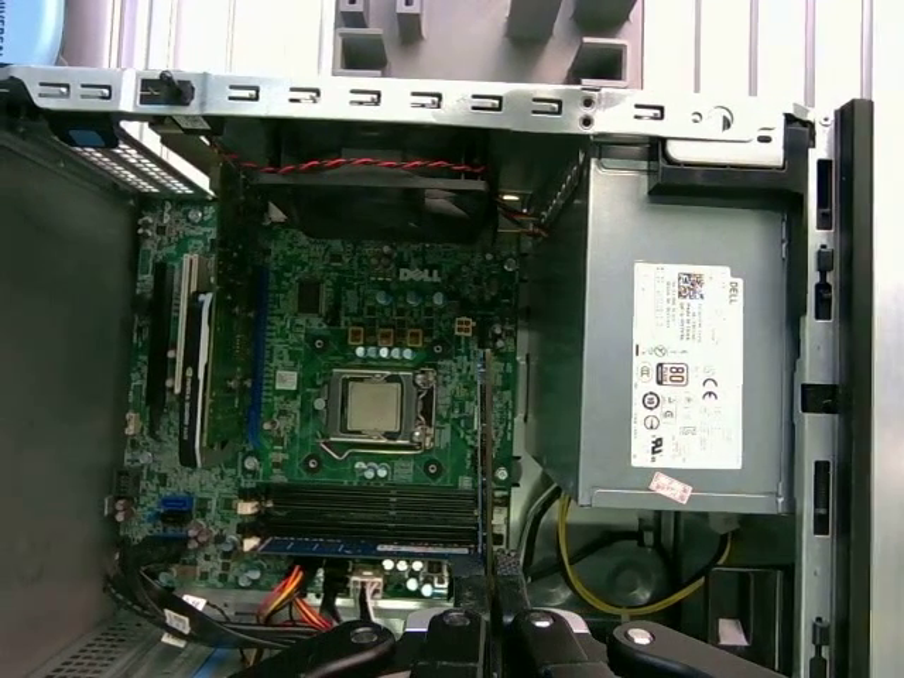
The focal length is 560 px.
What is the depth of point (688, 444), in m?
0.212
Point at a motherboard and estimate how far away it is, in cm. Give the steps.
Location: (315, 377)
Edge pixels: (131, 383), (513, 421)
Apparent size = √((513 − 131)² + (421 − 383)²) = 384 px
Actual size ≈ 24.2 cm
Distance from the camera = focal length × actual size / apparent size = 560 × 24.2 / 384 = 35.3 cm
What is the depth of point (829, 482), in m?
0.202
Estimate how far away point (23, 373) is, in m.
0.269
